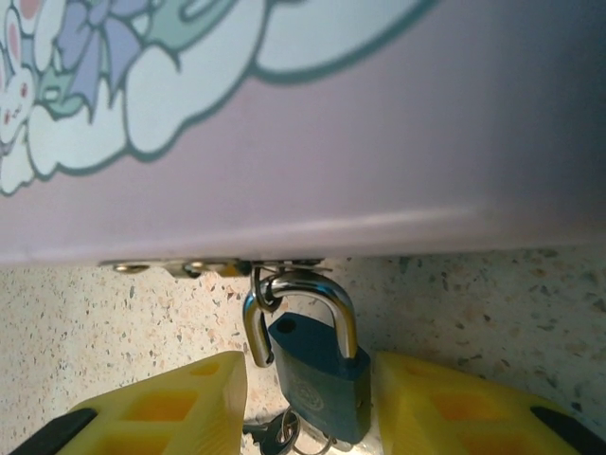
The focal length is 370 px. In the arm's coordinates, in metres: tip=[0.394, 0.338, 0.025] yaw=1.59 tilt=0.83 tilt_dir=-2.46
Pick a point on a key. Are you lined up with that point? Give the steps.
Key: at (270, 433)
Going straight down, the gripper lands at: (309, 369)
Gap right in the picture ≈ -0.019 m
Gap up in the picture ≈ -0.022 m
Picture right, in the arm's axes = (cos(yaw), sin(yaw)) = (cos(1.59), sin(1.59)) = (-0.019, 1.000)
Picture up, in the arm's axes = (-sin(yaw), cos(yaw)) = (-1.000, -0.019)
Move = gap right × picture right + gap up × picture up = -0.019 × (-0.019, 1.000) + (-0.022) × (-1.000, -0.019) = (0.022, -0.019) m
Target = tip + move = (0.394, 0.338) + (0.022, -0.019) = (0.416, 0.319) m
Distance to move = √(0.022² + (-0.019)²) = 0.029 m
Lined up (within 0.02 m)? 0.029 ≥ 0.02, so no
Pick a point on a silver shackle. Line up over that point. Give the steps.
Silver shackle: at (301, 289)
Going straight down, the gripper lands at: (309, 369)
Gap right in the picture ≈ 0.010 m (measured parallel to the ground, though from here the point appears left of the landing spot)
Gap up in the picture ≈ 0.020 m
Picture right, in the arm's axes = (cos(yaw), sin(yaw)) = (cos(1.59), sin(1.59)) = (-0.019, 1.000)
Picture up, in the arm's axes = (-sin(yaw), cos(yaw)) = (-1.000, -0.019)
Move = gap right × picture right + gap up × picture up = 0.010 × (-0.019, 1.000) + 0.020 × (-1.000, -0.019) = (-0.020, 0.010) m
Target = tip + move = (0.394, 0.338) + (-0.020, 0.010) = (0.374, 0.348) m
Distance to move = √((-0.020)² + 0.010²) = 0.022 m
Lined up before the move (within 0.02 m)? 0.022 ≥ 0.02, so no
